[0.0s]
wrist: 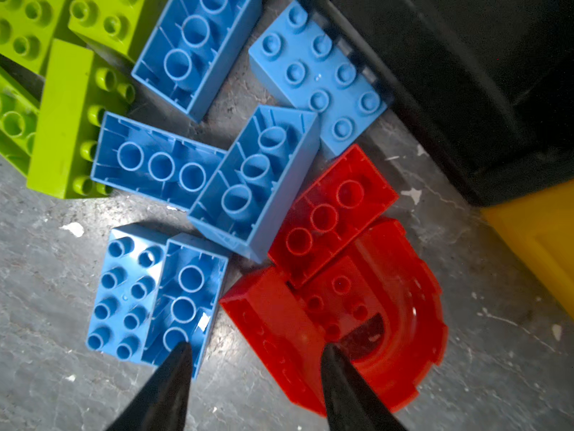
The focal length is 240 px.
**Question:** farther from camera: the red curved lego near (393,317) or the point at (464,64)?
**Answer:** The red curved lego near (393,317)

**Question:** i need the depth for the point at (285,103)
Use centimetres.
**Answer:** ~12.1 cm

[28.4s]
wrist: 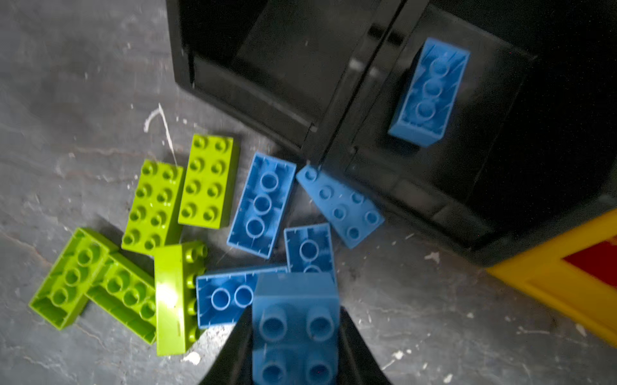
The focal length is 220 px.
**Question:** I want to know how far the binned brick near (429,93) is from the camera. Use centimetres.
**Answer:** ~15.1 cm

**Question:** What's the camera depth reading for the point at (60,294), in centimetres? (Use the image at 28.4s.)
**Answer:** ~16.6 cm

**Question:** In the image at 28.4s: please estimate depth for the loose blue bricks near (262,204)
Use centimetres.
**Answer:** ~15.7 cm

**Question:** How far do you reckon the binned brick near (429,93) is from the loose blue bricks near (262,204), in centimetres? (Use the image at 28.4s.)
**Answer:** ~13.9 cm

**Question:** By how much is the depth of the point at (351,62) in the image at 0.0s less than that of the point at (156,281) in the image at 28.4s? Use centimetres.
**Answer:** 2.9 cm

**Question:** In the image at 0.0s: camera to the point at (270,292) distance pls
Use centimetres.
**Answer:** ~10.9 cm

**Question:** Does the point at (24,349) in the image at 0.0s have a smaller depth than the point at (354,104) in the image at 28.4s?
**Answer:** No

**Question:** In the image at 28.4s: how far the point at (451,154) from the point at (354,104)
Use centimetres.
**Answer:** ~11.1 cm

